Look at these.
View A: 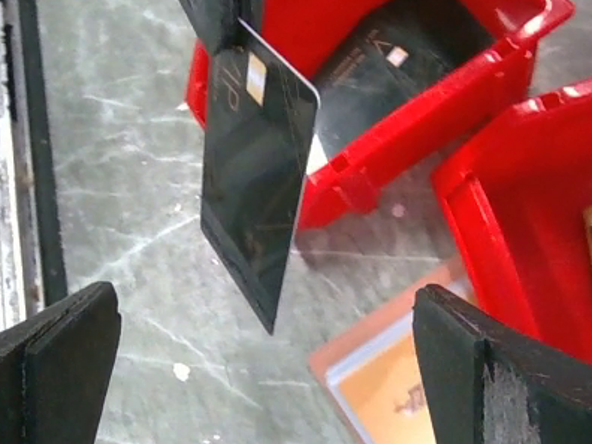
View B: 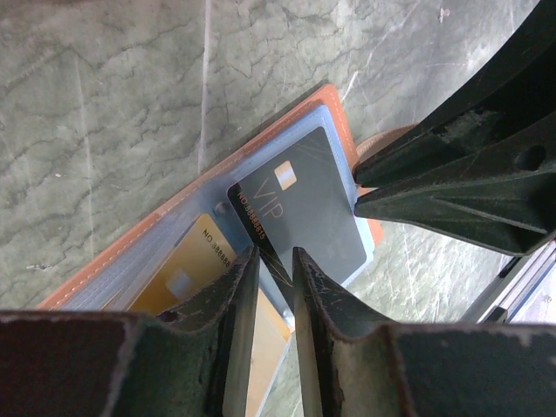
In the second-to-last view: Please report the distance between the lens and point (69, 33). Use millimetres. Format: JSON {"estimate_mm": 446}
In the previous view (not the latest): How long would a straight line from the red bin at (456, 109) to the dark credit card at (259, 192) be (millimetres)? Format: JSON {"estimate_mm": 157}
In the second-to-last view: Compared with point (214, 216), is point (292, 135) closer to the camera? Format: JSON {"estimate": true}
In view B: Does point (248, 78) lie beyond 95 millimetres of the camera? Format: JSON {"estimate": true}
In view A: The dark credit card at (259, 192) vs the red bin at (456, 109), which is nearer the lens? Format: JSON {"estimate": "dark credit card"}
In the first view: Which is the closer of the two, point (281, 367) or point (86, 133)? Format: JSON {"estimate": "point (281, 367)"}
